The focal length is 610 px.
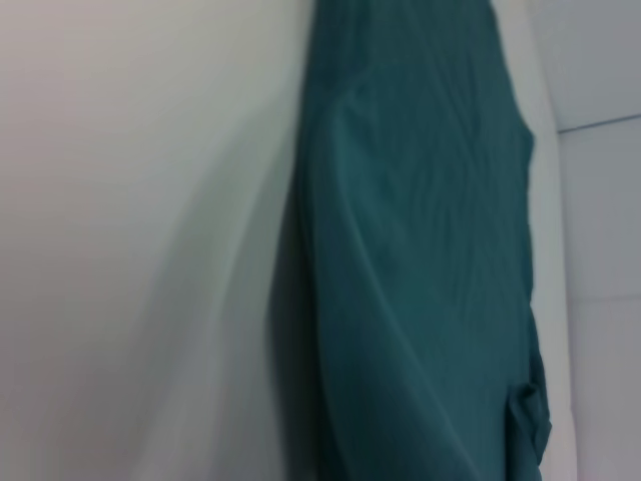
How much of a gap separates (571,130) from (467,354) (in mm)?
925

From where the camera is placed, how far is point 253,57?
0.757 feet

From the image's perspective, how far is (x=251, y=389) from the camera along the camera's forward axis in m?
0.203

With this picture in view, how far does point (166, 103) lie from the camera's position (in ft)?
0.601

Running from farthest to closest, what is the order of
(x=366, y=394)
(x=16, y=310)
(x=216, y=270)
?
1. (x=366, y=394)
2. (x=216, y=270)
3. (x=16, y=310)

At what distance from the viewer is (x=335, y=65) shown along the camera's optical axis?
0.279 metres

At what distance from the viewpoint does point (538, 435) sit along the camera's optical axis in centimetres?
55.8

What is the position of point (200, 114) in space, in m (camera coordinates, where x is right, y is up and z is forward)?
(-0.036, 0.042, 0.197)

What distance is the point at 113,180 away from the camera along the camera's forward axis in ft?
0.527

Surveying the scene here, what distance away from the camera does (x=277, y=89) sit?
0.244m

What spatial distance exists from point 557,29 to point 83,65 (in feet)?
3.397

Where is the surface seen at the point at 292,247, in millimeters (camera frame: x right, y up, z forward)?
(-8, -1, 239)

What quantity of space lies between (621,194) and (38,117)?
1.137 metres

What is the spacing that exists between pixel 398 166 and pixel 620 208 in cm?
88.4

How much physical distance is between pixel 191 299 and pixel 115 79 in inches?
2.57

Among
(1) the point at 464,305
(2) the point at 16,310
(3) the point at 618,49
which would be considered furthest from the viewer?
(3) the point at 618,49

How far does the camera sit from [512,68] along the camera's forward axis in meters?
0.804

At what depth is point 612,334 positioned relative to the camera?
3.212ft

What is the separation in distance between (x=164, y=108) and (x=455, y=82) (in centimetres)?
37.9

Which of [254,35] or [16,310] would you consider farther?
[254,35]

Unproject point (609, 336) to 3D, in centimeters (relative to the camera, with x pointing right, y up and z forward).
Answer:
(46.9, -14.6, 97.9)

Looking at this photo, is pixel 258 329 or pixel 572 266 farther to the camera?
pixel 572 266

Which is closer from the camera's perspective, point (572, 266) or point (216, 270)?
point (216, 270)
